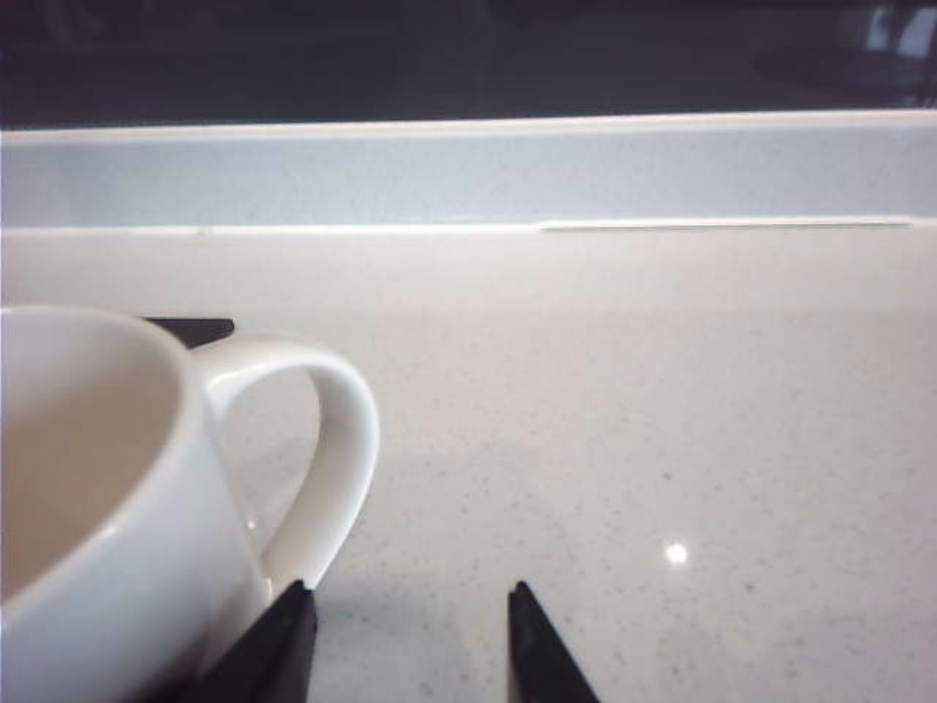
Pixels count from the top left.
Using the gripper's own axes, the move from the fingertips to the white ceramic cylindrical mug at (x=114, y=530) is 3.2 centimeters to the left, 2.5 centimeters up and 0.9 centimeters back.
